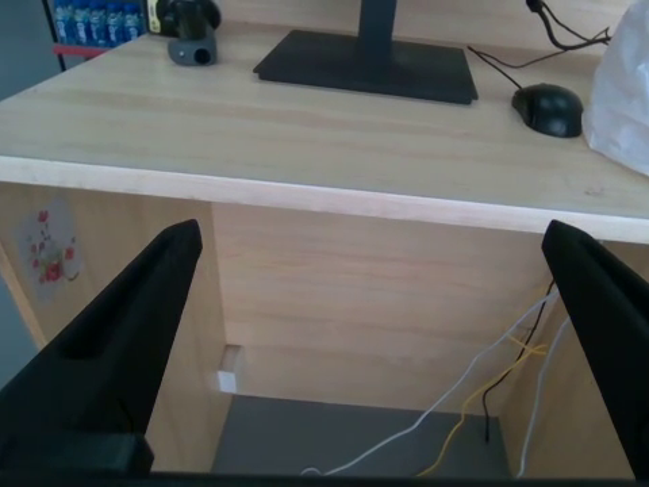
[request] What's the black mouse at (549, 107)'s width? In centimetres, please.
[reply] Approximately 6.1 centimetres
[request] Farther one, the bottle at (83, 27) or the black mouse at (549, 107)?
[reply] The bottle
